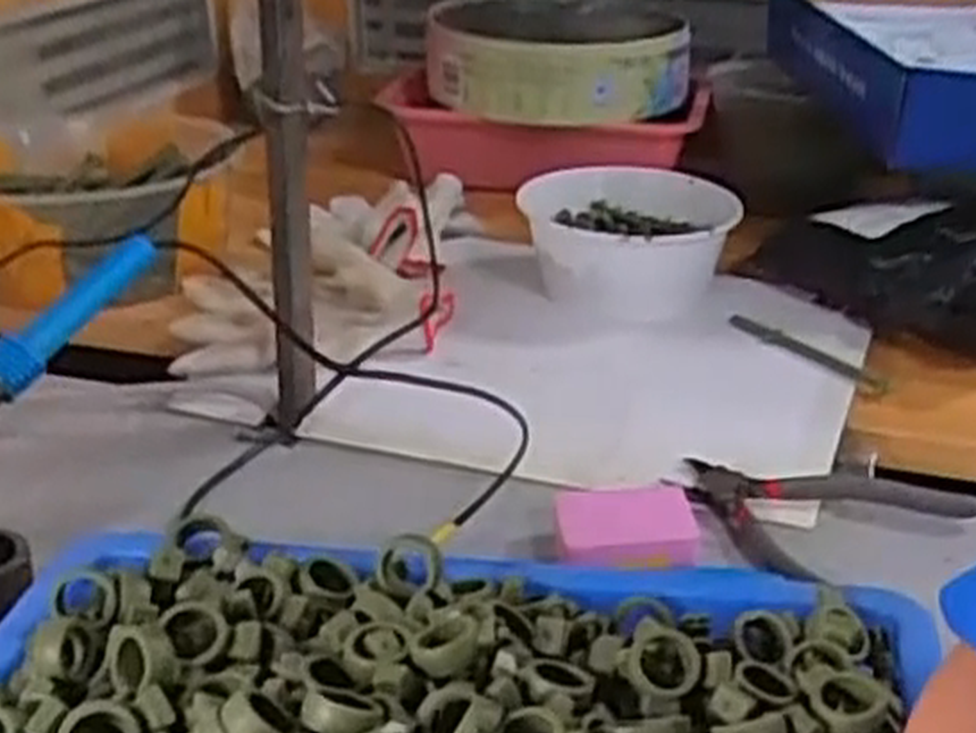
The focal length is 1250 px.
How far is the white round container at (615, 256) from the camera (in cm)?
98.7
